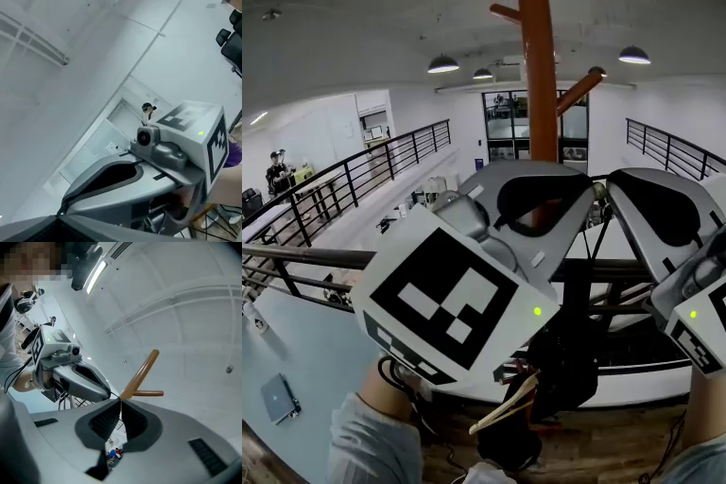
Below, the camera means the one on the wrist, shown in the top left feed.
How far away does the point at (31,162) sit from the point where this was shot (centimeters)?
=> ~283.0cm
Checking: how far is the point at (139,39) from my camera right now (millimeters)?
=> ~2834mm
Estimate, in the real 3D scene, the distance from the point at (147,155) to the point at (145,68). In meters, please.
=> ~2.998m
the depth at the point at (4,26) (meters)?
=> ~1.291m
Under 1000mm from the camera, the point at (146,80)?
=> no
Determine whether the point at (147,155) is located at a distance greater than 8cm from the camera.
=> yes
